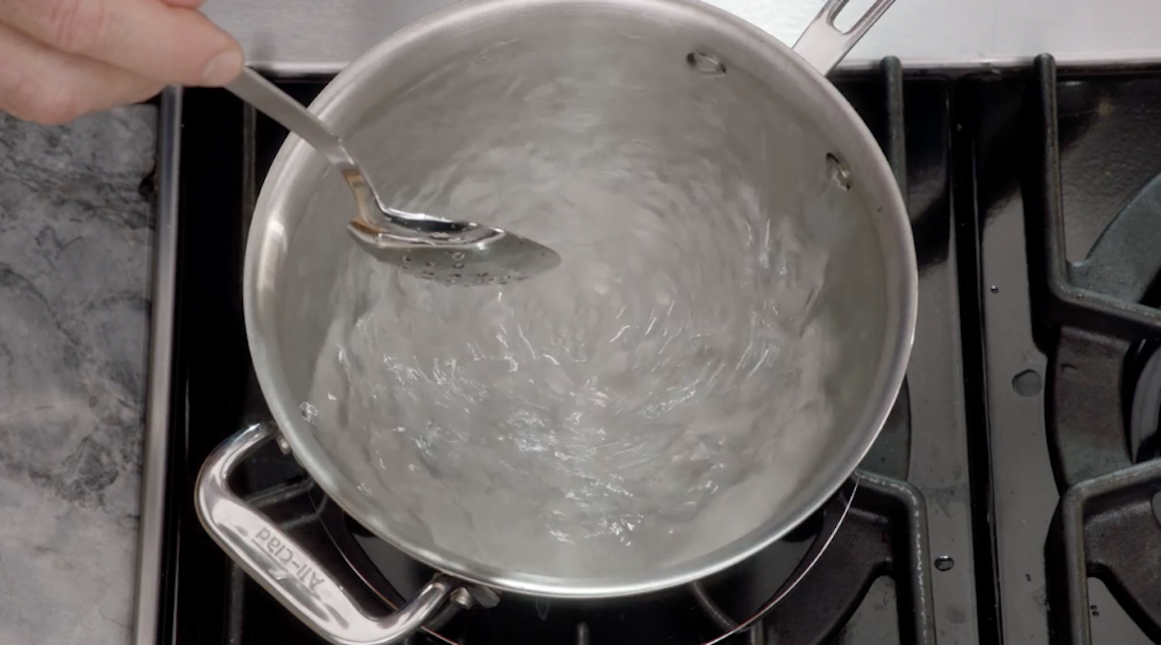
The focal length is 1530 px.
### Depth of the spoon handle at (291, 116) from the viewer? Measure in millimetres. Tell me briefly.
Around 476 mm.

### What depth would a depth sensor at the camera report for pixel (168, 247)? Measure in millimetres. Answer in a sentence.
I'd estimate 549 mm.

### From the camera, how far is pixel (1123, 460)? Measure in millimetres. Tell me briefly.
Maybe 525 mm.

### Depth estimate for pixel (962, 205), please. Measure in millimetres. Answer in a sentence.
I'd say 561 mm.

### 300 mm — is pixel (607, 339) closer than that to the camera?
No

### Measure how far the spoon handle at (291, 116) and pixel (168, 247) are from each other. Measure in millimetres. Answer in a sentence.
They're about 100 mm apart.

